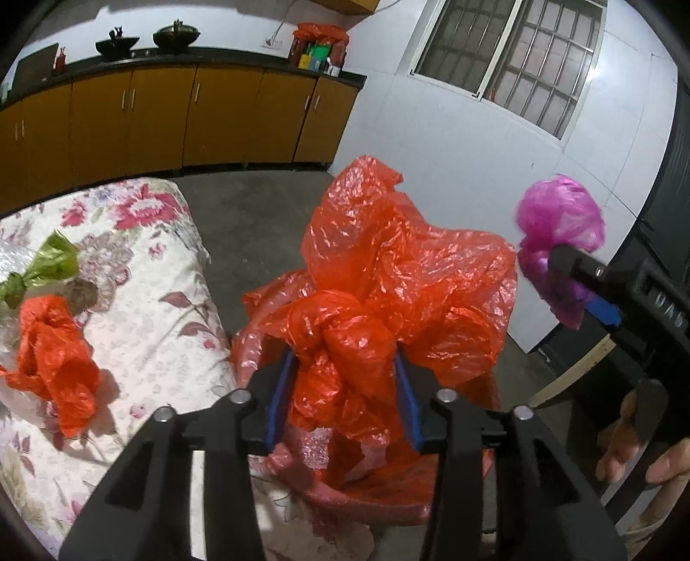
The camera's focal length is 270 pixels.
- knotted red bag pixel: (388, 276)
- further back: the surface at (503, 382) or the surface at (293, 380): the surface at (503, 382)
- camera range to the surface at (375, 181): 5.5in
